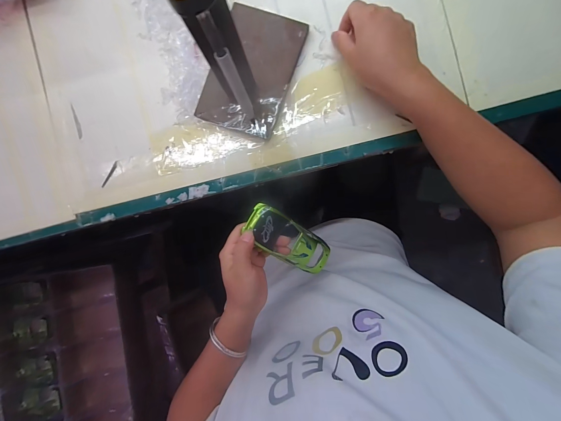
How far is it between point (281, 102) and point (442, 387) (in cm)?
32.4

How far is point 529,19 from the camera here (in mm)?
308

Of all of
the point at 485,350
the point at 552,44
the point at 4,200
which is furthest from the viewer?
the point at 4,200

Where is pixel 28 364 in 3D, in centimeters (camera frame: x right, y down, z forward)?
(-59.3, 36.2, 61.7)

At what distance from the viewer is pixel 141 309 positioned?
64.5cm

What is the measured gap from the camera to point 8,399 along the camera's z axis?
0.599 metres

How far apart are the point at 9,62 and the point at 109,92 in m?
0.153

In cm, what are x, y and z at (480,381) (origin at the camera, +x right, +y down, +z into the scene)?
(15.3, 13.1, 20.0)

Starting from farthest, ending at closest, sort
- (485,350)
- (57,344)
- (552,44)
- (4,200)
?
(57,344)
(4,200)
(552,44)
(485,350)

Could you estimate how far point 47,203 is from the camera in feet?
1.206

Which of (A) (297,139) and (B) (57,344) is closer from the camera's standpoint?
(A) (297,139)

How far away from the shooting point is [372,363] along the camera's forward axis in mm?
246

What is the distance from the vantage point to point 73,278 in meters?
0.616

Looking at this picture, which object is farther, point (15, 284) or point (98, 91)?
point (15, 284)

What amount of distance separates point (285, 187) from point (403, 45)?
545 mm

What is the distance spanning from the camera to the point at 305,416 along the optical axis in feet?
0.757

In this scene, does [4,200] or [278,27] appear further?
[4,200]

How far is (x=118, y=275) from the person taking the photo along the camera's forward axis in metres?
0.574

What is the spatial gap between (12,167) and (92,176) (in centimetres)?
12.8

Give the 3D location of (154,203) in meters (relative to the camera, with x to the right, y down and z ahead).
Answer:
(-0.168, -0.009, 0.349)

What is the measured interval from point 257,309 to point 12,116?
42.4cm

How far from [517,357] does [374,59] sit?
0.291m

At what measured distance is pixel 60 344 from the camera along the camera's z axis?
57.7 cm
